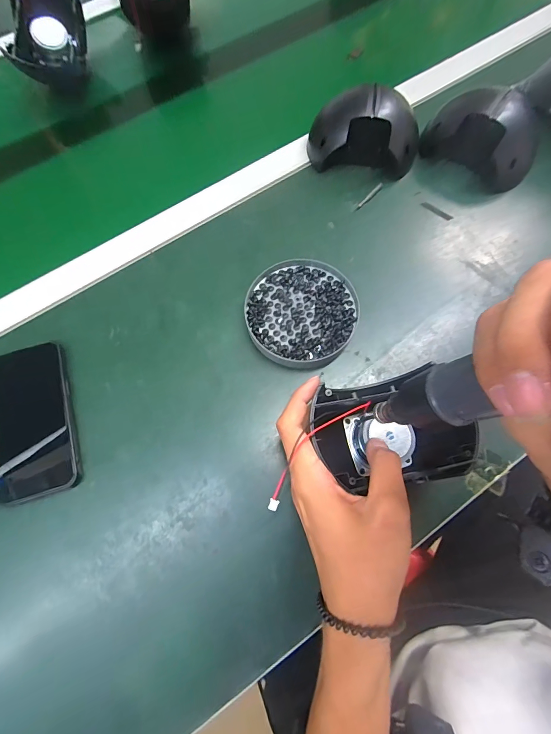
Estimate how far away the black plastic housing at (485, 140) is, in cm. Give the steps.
Endpoints: (419, 140), (538, 140)
True size ≈ 13.8 cm
Size in the image = 538 - 419 = 119 px
Focal length ≈ 350 px
Distance from the camera = focal length × true size / size in the image = 350 × 13.8 / 119 = 40.6 cm
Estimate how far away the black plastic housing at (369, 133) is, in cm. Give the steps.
Endpoints: (308, 133), (418, 132)
True size ≈ 12.8 cm
Size in the image = √((418 - 308)² + (133 - 132)²) = 110 px
Distance from the camera = focal length × true size / size in the image = 350 × 12.8 / 110 = 40.7 cm
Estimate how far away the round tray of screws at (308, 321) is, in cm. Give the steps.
Endpoints: (244, 314), (358, 314)
True size ≈ 11.9 cm
Size in the image = 358 - 244 = 114 px
Distance from the camera = focal length × true size / size in the image = 350 × 11.9 / 114 = 36.5 cm
